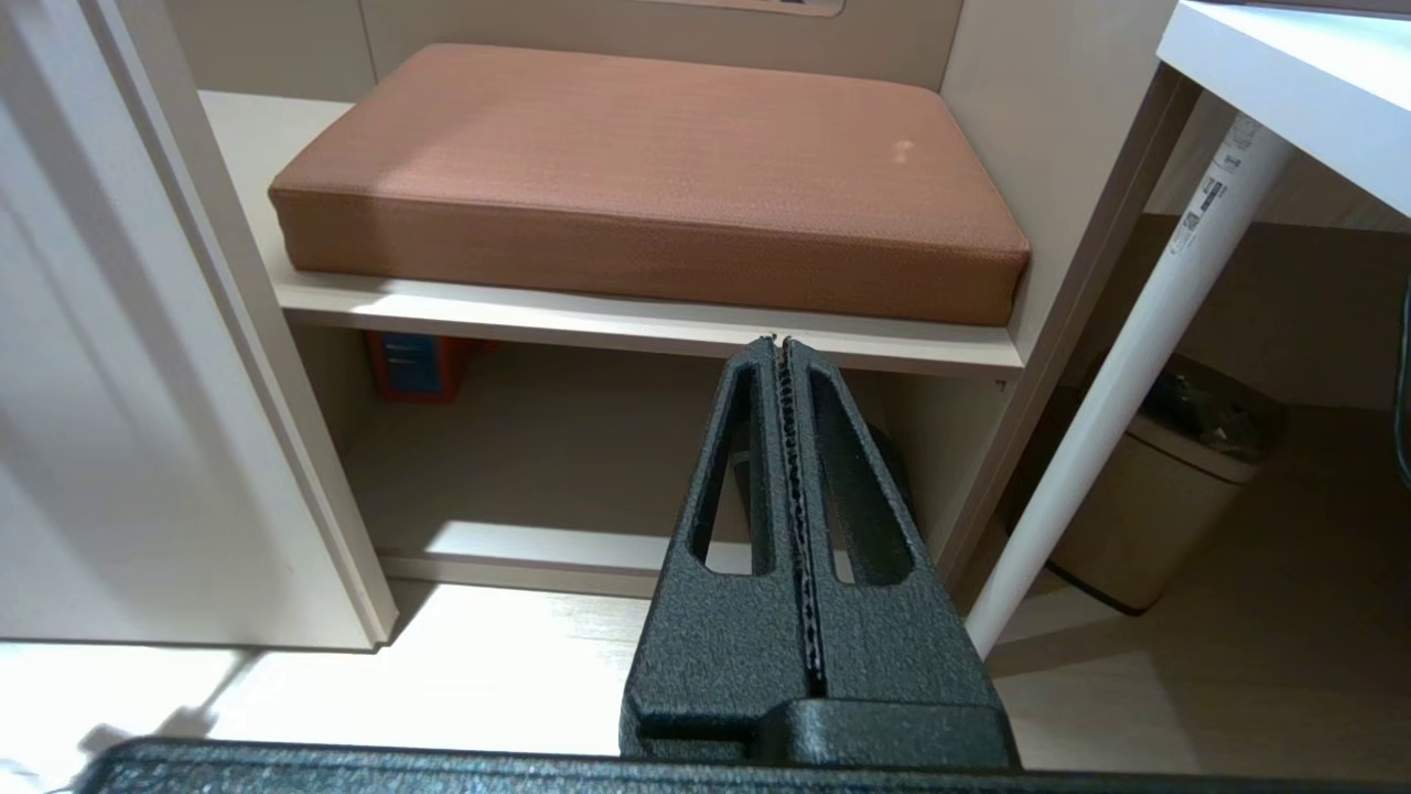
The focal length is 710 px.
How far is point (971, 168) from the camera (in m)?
0.738
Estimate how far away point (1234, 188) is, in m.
0.450
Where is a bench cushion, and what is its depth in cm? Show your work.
Pixel: (650, 164)
Endpoints: (302, 150), (1005, 208)
Size in pixels = √((1005 - 302)² + (208 - 150)²) = 705 px
True size ≈ 67.6 cm
Distance from the camera = focal length · true size / size in pixels = 710 · 67.6 / 705 = 68.1 cm
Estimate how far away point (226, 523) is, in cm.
68.5
